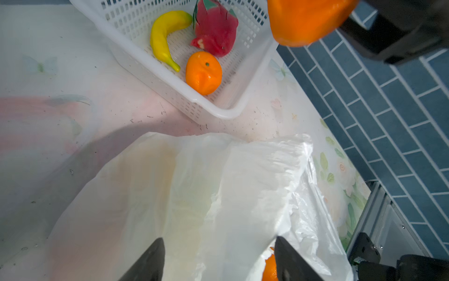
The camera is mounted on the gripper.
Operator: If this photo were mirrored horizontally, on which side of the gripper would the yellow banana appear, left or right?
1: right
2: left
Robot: 1
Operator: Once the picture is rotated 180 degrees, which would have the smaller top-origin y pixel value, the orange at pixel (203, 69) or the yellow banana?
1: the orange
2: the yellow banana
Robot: 1
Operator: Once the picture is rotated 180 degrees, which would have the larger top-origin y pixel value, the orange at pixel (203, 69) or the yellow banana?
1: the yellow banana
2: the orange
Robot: 1
